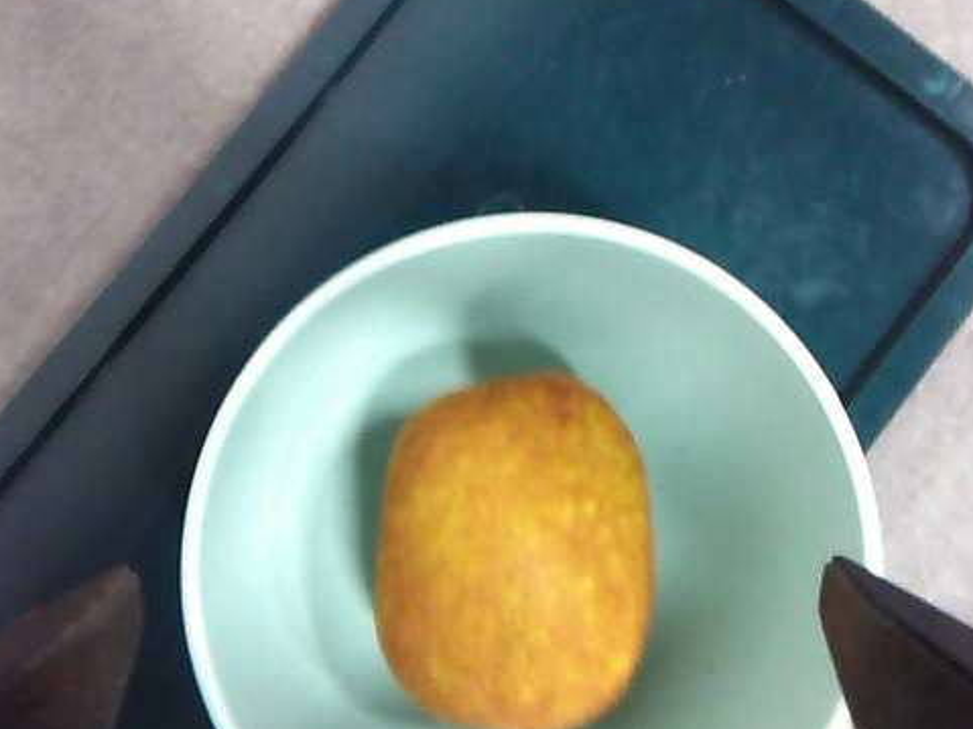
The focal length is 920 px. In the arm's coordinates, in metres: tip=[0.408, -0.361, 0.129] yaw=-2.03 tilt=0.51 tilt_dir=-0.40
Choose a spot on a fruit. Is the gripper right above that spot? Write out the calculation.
Fruit: pixel (516, 557)
Where the gripper would land: (499, 565)
Gap right in the image ~ 0.003 m
Gap up in the image ~ 0.001 m
Image right, in the arm's axes = (cos(yaw), sin(yaw)) = (cos(-2.03), sin(-2.03)) = (-0.443, -0.896)
Image up, in the arm's axes = (-sin(yaw), cos(yaw)) = (0.896, -0.443)
Move = gap right * image right + gap up * image up = 0.003 * (-0.443, -0.896) + 0.001 * (0.896, -0.443) = (0.000, -0.003) m
Target = tip + move = (0.408, -0.361) + (0.000, -0.003) = (0.408, -0.364) m
Distance to move = sqrt(0.000**2 + (-0.003)**2) = 0.003 m
Lined up (within 0.02 m)? 0.003 < 0.02, so yes
